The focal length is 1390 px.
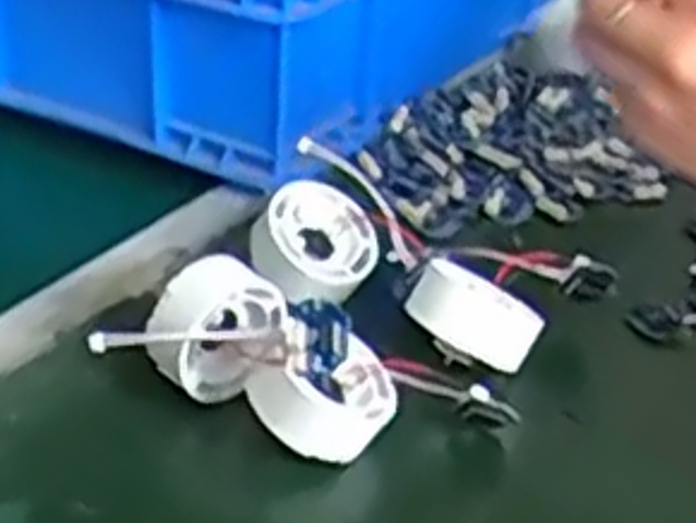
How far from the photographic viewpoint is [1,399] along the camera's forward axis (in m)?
0.535

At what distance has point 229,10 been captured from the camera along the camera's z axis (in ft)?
2.194

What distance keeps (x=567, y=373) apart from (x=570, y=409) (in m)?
0.029

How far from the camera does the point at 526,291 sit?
627mm

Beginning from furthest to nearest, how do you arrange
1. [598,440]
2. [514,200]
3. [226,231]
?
[514,200]
[226,231]
[598,440]

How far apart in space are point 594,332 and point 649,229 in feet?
0.378

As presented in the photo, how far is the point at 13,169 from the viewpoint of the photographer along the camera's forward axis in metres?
0.829

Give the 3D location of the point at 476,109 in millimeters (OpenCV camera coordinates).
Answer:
(73, -87, 809)

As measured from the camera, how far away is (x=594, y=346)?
64.6 cm

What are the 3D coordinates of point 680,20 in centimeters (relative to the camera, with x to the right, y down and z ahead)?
(12.2, -8.9, 52.8)

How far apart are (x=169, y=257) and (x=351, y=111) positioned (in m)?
0.172

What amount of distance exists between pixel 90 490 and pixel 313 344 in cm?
9.8

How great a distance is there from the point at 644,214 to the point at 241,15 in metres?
0.243

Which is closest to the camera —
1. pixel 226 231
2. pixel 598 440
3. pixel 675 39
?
pixel 675 39

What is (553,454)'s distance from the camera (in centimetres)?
58.1

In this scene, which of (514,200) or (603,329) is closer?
(603,329)

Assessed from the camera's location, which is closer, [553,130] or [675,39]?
[675,39]

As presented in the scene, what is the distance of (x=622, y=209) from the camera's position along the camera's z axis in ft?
2.481

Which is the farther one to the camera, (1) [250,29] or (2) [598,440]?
(1) [250,29]

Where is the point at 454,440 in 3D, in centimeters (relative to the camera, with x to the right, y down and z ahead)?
(4.3, 7.3, 57.4)

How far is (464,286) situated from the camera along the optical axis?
59.5 centimetres

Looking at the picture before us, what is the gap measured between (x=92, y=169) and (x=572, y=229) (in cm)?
27.3

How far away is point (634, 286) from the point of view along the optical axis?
0.701m
